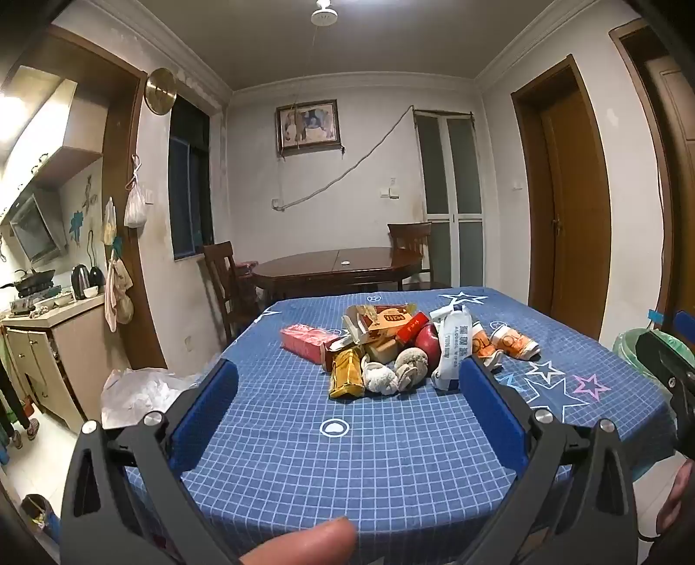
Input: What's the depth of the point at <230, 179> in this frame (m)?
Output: Roughly 2.307 m.
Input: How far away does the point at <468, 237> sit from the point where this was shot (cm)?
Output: 250.9 cm from the camera.
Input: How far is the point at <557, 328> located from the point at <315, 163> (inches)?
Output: My estimate is 92.7 in.
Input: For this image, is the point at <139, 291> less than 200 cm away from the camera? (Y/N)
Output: Y
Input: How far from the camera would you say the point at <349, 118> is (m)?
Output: The point at <349, 118> sits about 2.178 m away.
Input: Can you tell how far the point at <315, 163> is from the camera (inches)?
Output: Approximately 89.9 in.
